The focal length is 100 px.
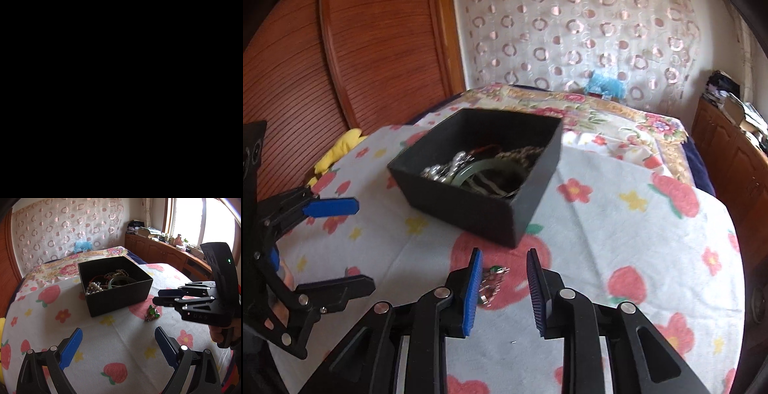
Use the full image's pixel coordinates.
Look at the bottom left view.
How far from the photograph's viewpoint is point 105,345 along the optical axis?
5.21 inches

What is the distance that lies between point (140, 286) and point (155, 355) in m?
0.12

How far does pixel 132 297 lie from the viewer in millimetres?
179

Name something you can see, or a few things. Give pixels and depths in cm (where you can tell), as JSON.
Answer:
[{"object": "black open box", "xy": [117, 296], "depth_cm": 16.0}, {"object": "green bangle", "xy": [117, 280]}, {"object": "pearl strand", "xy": [93, 288]}, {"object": "strawberry cloth", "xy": [119, 351], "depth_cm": 12.7}]

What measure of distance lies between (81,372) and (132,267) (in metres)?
0.24

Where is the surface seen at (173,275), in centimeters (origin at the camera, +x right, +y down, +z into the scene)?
(20.2, -8.0, 32.0)

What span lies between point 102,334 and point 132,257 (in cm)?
114.9

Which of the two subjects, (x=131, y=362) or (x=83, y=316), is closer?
(x=131, y=362)

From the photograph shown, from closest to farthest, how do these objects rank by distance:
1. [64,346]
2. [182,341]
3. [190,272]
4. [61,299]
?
[64,346]
[182,341]
[61,299]
[190,272]

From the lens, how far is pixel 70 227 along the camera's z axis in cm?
128.9

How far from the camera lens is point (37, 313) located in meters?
0.16

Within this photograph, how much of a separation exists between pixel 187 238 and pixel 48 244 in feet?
8.12

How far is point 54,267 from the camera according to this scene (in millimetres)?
923

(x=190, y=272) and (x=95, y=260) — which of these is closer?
(x=95, y=260)

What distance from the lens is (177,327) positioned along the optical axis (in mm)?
161

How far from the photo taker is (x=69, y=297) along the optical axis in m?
0.20

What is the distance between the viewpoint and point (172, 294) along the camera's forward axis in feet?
0.55

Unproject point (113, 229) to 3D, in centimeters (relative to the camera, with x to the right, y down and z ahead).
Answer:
(-13.6, -143.9, 167.9)
